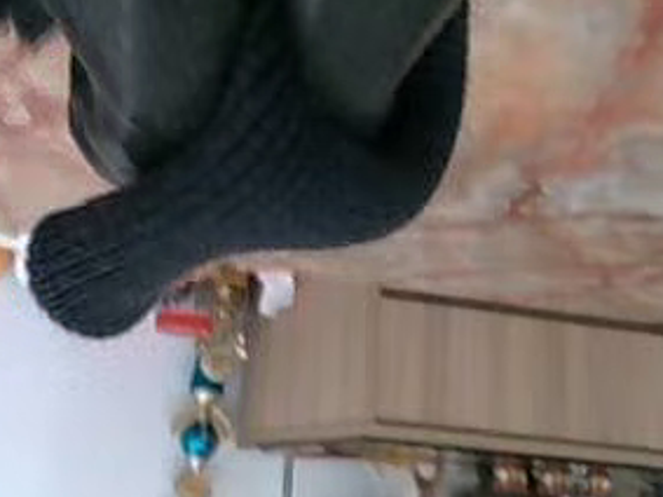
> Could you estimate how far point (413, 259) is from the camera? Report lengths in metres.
0.847 metres
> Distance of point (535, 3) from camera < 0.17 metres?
no
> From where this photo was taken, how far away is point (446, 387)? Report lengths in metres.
1.157 metres
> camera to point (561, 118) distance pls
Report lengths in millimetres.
528 millimetres
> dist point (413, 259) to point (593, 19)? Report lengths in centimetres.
44.9 centimetres
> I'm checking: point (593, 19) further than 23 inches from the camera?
no
